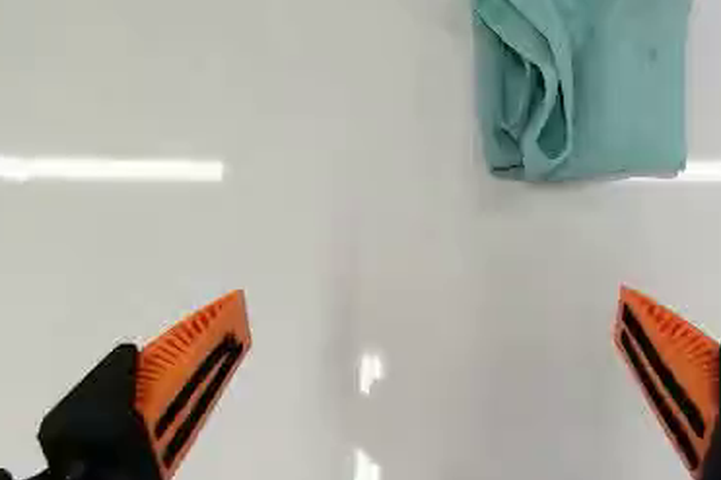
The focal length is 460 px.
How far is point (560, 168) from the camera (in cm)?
33.3
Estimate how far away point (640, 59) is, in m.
0.355
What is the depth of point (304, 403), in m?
0.292
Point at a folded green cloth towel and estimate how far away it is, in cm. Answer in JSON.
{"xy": [593, 55], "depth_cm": 35.4}
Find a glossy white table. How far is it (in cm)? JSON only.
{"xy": [350, 103], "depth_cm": 37.1}
